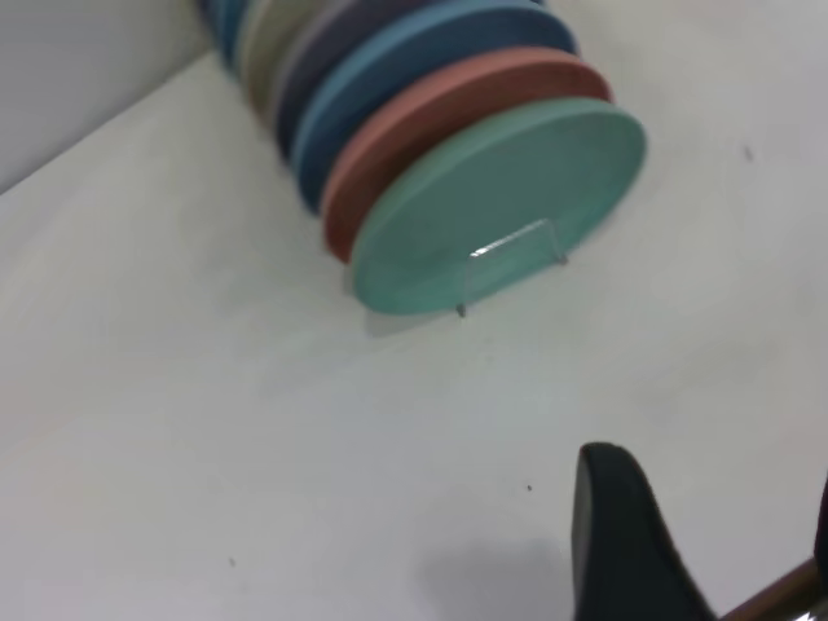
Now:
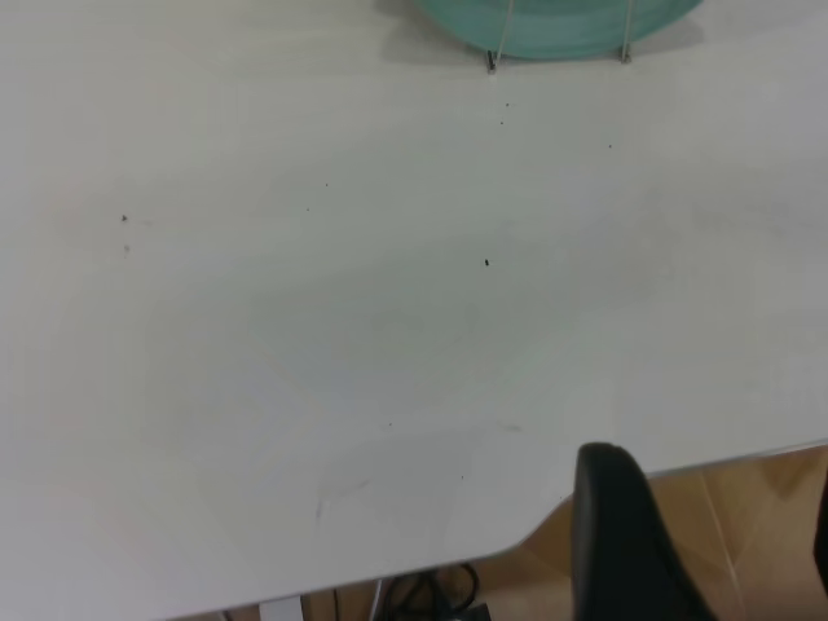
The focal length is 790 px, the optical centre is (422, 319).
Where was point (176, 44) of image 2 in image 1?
[199, 394]
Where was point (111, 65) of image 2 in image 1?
[156, 435]
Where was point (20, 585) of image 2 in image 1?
out of view
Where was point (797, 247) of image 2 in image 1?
[762, 378]
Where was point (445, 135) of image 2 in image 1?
[448, 387]
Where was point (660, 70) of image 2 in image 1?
[594, 260]
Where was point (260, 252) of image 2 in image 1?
[349, 552]
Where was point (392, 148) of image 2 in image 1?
[412, 416]
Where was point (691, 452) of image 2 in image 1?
[747, 588]
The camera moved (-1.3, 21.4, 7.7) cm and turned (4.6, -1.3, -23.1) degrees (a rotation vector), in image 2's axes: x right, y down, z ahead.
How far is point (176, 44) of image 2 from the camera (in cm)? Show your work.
Match in image 1: (199, 394)
Lens distortion: small
Corrected for the turn = (199, 394) rotated by (-4.6, 1.3, 23.1) degrees = (192, 366)
Shift in y = 366 - 44 = 322 px
Pixels from centre = 366 - 319 = 47 px
Depth = (focal length * move down - pixels from centre * move ahead) / shift = (790 * 21.4 - 47 * 7.7) / 322 = (16906 - 361.9) / 322 = 16544.1 / 322 = 51.4 cm
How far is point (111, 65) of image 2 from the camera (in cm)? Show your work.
Match in image 1: (156, 435)
Lens distortion: small
Corrected for the turn = (156, 435) rotated by (-4.6, 1.3, 23.1) degrees = (136, 387)
Shift in y = 387 - 65 = 322 px
Pixels from centre = 387 - 319 = 68 px
Depth = (focal length * move down - pixels from centre * move ahead) / shift = (790 * 21.4 - 68 * 7.7) / 322 = (16906 - 523.6) / 322 = 16382.4 / 322 = 50.9 cm
